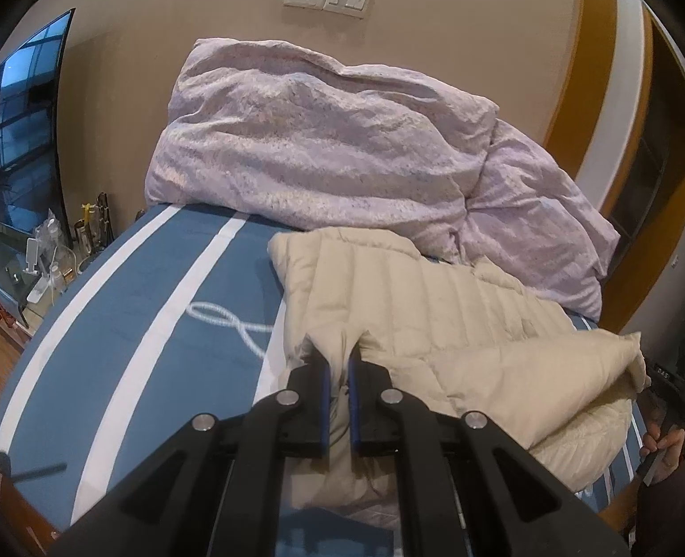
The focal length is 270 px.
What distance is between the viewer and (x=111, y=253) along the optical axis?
287 millimetres

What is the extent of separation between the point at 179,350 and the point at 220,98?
406 mm

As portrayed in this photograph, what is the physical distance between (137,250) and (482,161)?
0.626m

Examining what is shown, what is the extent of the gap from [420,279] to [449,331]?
0.249 feet

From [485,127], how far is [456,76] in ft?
0.431

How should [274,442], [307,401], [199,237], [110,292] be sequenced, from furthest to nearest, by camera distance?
[199,237] > [110,292] > [307,401] > [274,442]

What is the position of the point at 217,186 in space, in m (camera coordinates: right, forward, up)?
(-0.209, 0.404, 0.154)

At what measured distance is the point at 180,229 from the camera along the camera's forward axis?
373 millimetres

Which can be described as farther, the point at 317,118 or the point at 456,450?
the point at 317,118

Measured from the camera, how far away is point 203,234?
378 millimetres

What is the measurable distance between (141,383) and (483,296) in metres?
0.412

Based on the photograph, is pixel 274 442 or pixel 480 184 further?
pixel 480 184

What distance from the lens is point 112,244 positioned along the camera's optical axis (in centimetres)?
29.9

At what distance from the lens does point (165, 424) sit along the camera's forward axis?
0.555 feet

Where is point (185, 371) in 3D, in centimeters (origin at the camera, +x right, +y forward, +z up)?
(-14.6, 21.5, -8.7)

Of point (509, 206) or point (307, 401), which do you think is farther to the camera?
point (509, 206)

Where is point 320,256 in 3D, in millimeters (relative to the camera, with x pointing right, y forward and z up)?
(-24, 302, 24)

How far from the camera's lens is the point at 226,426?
2.73 inches

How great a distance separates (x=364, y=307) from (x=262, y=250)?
0.195 m

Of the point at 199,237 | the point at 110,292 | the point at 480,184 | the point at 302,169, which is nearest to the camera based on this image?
the point at 110,292

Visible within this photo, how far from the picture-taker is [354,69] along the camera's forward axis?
0.370 m

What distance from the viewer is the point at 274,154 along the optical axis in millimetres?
408

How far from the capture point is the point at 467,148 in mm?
445
